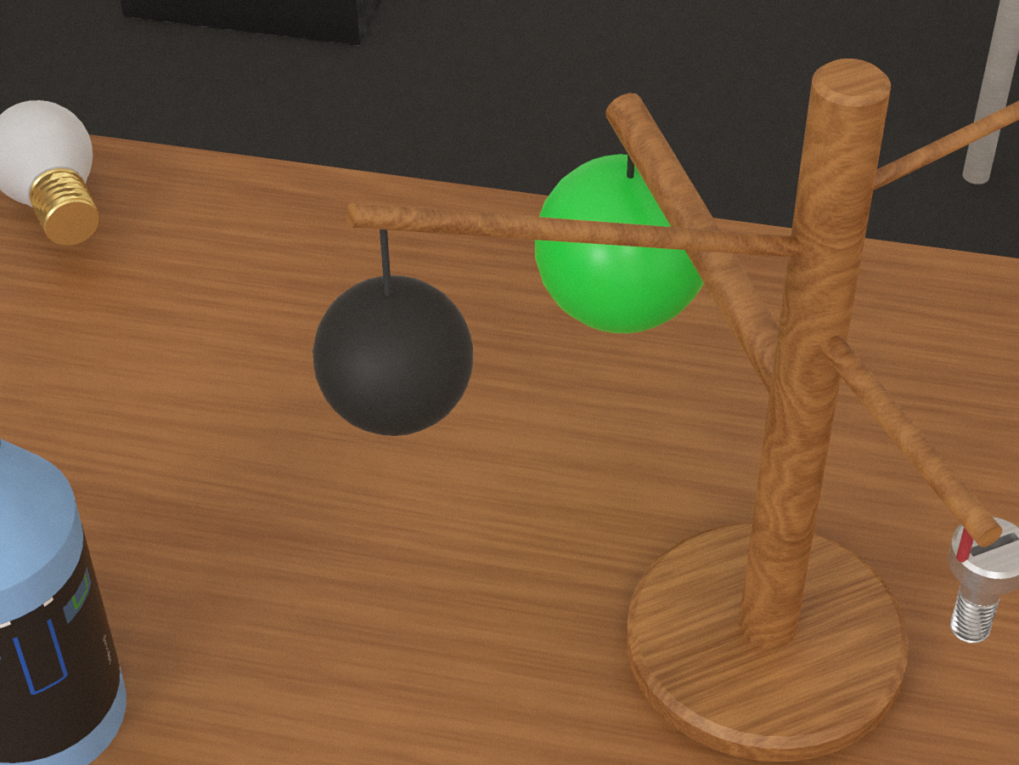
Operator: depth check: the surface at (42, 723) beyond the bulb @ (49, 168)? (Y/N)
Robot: N
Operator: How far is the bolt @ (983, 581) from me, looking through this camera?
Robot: around 0.506 m
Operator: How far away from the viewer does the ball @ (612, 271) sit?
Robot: around 0.649 m
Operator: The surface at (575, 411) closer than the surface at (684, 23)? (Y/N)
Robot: Y
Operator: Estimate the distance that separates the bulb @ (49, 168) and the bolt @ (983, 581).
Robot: around 0.480 m
